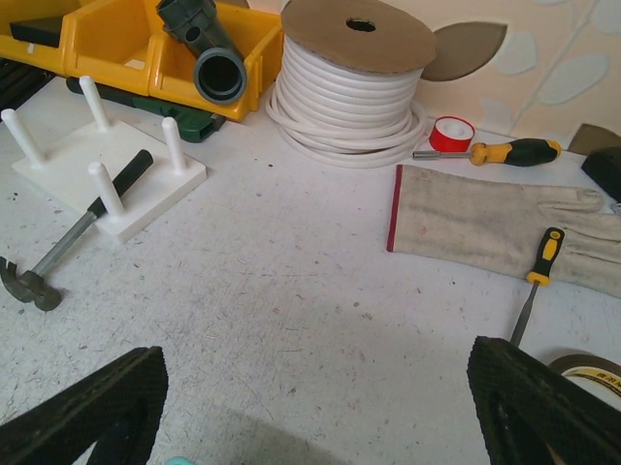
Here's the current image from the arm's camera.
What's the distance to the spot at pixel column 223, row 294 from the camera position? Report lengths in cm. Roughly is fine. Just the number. 32
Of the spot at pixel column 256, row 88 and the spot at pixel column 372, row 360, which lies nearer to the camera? spot at pixel column 372, row 360
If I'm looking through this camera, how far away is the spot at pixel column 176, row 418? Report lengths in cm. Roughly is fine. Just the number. 26
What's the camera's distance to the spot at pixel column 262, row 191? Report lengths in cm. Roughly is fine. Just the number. 40
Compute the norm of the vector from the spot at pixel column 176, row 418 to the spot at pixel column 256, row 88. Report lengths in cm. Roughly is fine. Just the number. 36
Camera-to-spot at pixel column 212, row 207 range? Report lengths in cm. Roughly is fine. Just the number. 38
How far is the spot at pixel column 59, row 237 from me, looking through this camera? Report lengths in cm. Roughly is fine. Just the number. 34
